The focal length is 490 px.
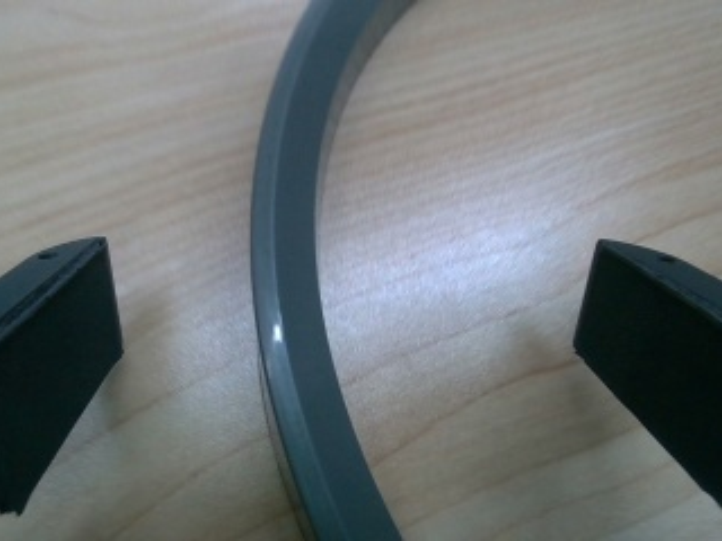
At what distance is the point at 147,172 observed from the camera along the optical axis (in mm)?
111

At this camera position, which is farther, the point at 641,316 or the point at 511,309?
the point at 511,309

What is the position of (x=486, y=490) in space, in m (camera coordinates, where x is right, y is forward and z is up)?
(0.024, 0.096, -0.042)

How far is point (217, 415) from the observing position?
9.5cm

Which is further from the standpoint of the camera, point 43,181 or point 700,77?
point 700,77

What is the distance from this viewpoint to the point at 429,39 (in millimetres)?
133

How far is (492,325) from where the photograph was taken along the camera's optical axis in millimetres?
108

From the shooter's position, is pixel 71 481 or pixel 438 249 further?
pixel 438 249

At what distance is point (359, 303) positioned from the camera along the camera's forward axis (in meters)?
0.106

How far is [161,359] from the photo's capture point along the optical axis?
97 mm

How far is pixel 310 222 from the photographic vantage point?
0.088 m

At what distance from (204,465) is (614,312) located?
79 mm

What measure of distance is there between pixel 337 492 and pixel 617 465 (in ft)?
0.201

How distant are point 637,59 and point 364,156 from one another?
82mm

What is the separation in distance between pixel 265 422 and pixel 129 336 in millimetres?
33

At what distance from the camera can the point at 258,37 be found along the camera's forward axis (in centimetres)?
12.8

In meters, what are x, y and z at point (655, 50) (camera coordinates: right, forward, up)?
(0.080, 0.140, 0.060)
